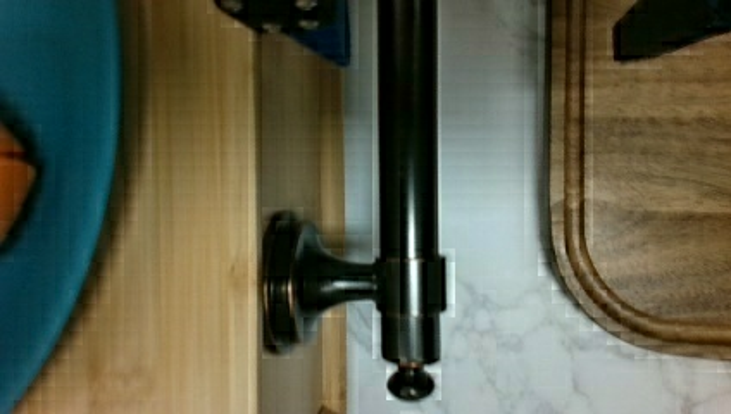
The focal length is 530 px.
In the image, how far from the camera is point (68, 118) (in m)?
0.145

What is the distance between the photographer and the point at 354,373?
275 millimetres

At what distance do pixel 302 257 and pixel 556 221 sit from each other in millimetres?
127

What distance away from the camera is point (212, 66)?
15.0 centimetres

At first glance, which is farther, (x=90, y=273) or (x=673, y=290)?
(x=673, y=290)

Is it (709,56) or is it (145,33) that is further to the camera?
(709,56)

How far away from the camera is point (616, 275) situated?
242mm

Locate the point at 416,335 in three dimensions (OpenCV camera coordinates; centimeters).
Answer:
(1.5, 4.6, 18.1)

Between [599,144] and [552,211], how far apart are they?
37 mm

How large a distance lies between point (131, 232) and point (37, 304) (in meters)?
0.030

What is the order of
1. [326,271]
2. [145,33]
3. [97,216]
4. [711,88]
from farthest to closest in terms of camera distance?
[711,88]
[326,271]
[145,33]
[97,216]

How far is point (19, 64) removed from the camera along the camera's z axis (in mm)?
153

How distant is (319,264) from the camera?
0.604 ft

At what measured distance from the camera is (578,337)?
0.260 m

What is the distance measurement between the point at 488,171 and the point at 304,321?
0.433ft

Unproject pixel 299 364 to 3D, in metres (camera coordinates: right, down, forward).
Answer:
(-0.030, 0.066, 0.214)

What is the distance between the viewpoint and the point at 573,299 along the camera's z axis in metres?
0.260

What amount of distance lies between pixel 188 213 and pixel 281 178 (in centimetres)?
4.9

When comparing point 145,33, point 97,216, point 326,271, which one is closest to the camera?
point 97,216

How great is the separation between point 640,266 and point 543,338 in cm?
5.7

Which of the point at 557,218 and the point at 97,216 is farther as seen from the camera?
the point at 557,218

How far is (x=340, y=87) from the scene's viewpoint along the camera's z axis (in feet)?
0.888

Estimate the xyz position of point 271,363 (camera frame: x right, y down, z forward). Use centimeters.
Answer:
(-3.4, 5.4, 17.9)
